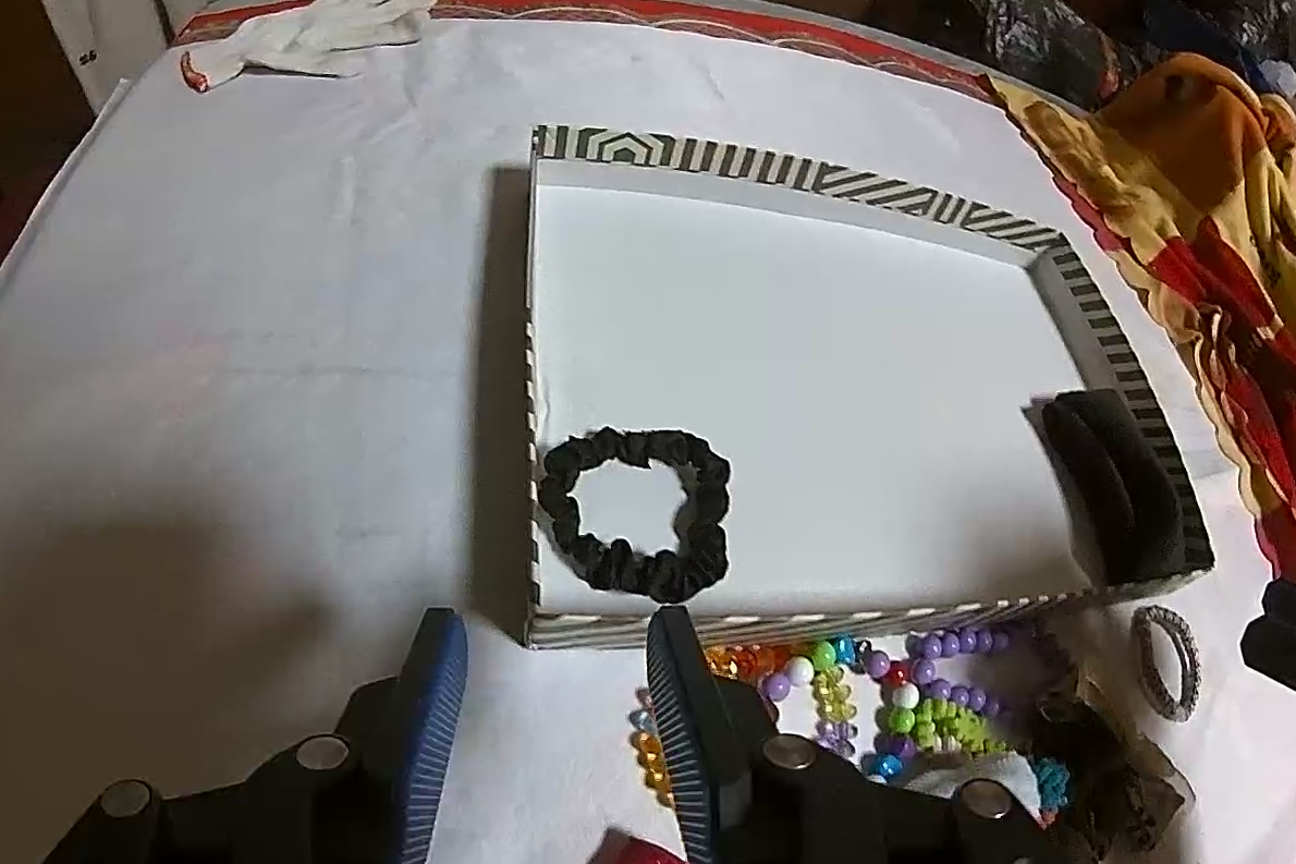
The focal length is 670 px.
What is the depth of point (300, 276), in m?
0.27
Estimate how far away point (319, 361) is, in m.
0.24
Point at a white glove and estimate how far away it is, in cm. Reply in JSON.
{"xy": [307, 40], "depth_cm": 36.9}
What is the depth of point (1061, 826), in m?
0.16
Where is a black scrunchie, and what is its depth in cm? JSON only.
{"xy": [664, 576], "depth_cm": 20.6}
